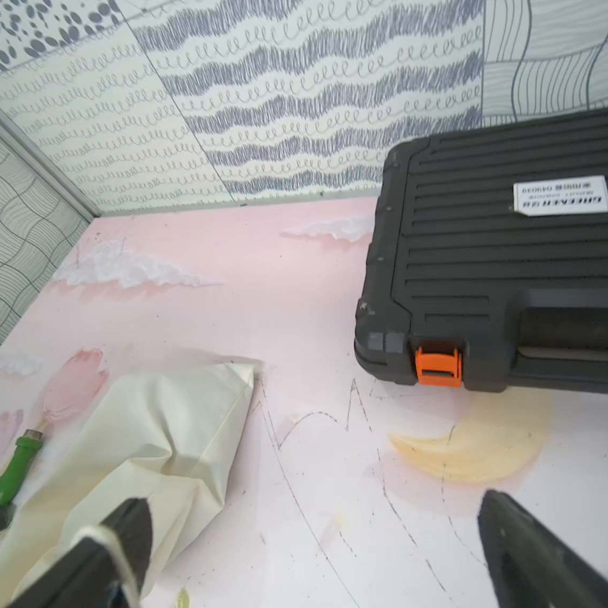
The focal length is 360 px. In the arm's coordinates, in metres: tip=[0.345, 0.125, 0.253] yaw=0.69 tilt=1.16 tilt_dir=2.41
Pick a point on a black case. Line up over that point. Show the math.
Black case: pixel (580, 266)
Going straight down, the gripper lands at: (411, 585)
Offset right in the picture ≈ 0.166 m
Offset up in the picture ≈ 0.181 m
Picture right, in the arm's axes = (cos(yaw), sin(yaw)) = (cos(0.69), sin(0.69)) = (0.771, 0.637)
Picture up, in the arm's axes = (-sin(yaw), cos(yaw)) = (-0.637, 0.771)
Move = offset right * picture right + offset up * picture up = 0.166 * (0.771, 0.637) + 0.181 * (-0.637, 0.771) = (0.013, 0.245) m
Target = tip + move = (0.345, 0.125) + (0.013, 0.245) = (0.358, 0.370) m
Length of the move = sqrt(0.013^2 + 0.245^2) = 0.245 m
Lined up to begin with (within 0.02 m)? 0.245 >= 0.02, so no
